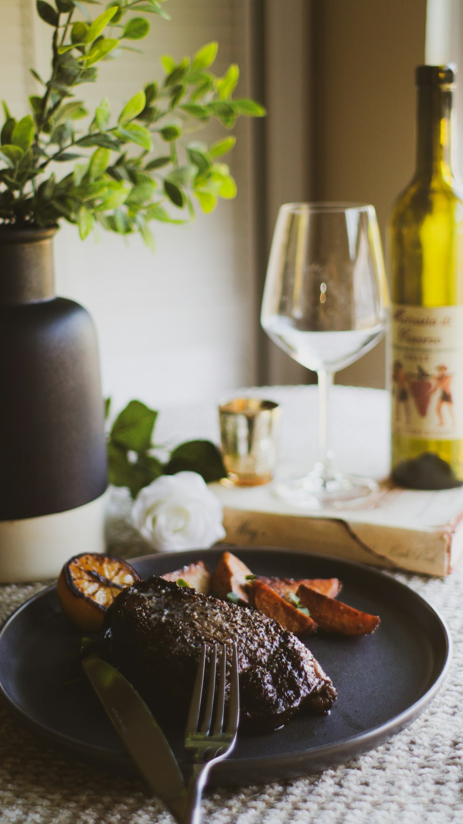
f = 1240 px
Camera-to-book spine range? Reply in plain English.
Depth: 0.860 m.
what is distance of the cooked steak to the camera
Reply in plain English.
Estimated at 0.658 m.
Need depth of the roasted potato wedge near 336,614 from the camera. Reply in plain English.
Depth: 0.722 m.
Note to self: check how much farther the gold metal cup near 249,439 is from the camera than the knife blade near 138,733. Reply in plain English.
The gold metal cup near 249,439 sits 0.319 m further back.
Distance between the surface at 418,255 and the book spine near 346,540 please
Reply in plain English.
~0.220 m
